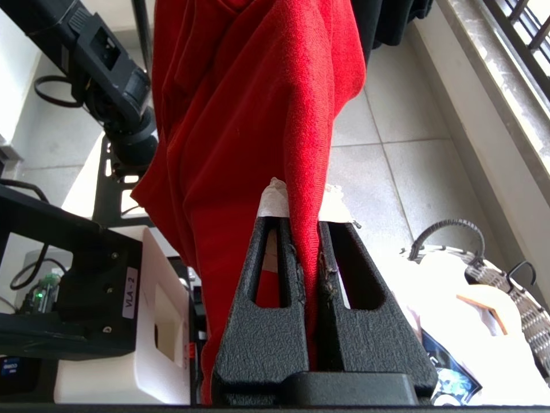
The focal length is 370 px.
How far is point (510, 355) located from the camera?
23.50 inches

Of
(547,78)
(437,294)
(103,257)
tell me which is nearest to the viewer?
(103,257)

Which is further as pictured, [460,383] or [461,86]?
[461,86]

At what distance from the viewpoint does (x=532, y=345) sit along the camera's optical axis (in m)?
0.653

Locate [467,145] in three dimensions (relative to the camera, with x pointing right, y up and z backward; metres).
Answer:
(0.629, 0.199, -1.209)

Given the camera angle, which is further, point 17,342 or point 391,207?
point 391,207

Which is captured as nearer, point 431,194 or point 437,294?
point 437,294

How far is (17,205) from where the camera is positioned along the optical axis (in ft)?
0.790

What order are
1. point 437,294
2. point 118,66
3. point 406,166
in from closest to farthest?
point 118,66 → point 437,294 → point 406,166

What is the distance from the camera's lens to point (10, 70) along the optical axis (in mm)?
1155

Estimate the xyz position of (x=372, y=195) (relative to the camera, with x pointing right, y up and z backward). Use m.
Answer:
(0.307, 0.036, -1.176)

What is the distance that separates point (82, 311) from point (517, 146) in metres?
1.070

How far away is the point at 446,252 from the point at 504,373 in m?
0.219

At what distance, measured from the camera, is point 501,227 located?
3.505 feet

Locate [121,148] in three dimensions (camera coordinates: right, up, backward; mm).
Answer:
(-241, 91, -576)

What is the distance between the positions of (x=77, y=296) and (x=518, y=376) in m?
0.643

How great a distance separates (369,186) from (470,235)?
329 millimetres

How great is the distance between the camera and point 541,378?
57.4 centimetres

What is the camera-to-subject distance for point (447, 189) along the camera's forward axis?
118.9 centimetres

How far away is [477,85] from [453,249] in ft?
2.173

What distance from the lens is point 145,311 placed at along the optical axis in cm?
31.6

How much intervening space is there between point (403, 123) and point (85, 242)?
4.161 ft

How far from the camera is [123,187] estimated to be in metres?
0.630
